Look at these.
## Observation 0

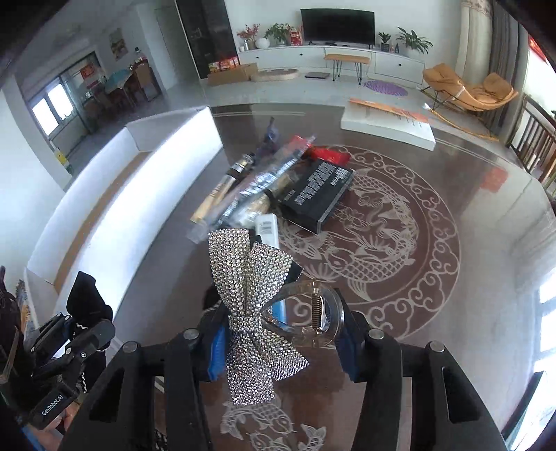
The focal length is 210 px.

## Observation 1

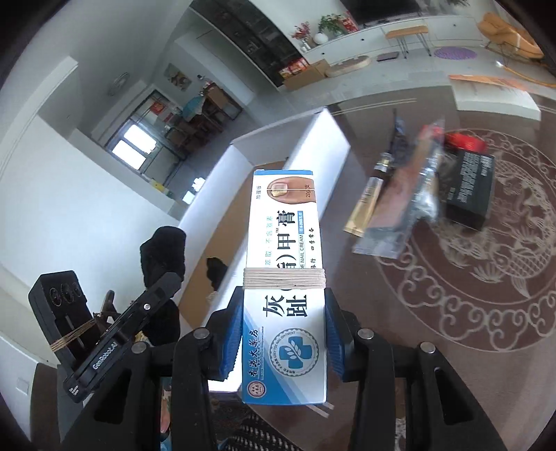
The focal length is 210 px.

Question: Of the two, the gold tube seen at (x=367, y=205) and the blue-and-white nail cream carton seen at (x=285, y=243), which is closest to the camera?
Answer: The blue-and-white nail cream carton

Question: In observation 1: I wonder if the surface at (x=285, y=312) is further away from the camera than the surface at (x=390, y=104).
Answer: No

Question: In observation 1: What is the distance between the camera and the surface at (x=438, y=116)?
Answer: 0.269 m

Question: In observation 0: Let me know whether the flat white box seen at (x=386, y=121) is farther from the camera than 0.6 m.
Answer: No

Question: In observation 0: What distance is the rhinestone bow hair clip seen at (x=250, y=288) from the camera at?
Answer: 0.098 m

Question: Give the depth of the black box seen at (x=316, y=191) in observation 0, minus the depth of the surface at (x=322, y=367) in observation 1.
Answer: 0.177 m

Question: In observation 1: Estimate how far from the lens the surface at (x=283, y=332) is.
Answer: 0.092 m

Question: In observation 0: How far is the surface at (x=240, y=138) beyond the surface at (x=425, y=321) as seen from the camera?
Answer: 0.232 m

